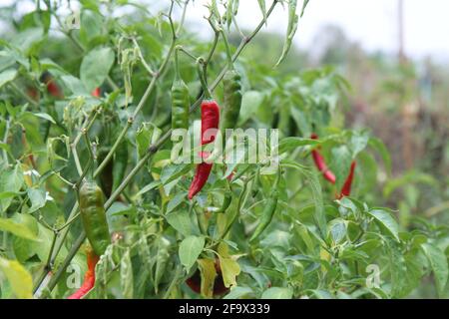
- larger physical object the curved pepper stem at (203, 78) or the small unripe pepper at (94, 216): The small unripe pepper.
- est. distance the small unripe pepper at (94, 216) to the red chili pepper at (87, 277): 6 centimeters.
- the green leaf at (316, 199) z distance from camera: 85 centimeters.
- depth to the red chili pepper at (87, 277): 87 centimeters.
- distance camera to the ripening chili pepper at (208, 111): 86 centimeters.
